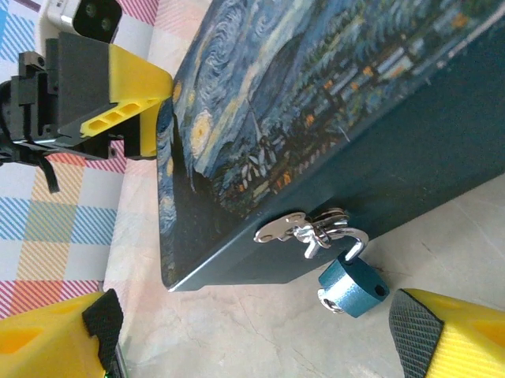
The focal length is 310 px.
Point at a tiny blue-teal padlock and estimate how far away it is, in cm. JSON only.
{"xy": [351, 284], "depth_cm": 12.9}
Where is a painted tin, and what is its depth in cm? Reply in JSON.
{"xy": [316, 87], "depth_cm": 8.5}
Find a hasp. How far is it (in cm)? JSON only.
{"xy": [304, 226], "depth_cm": 10.5}
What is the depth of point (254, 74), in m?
0.11
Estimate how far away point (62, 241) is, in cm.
67.7
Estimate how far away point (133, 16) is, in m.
0.69
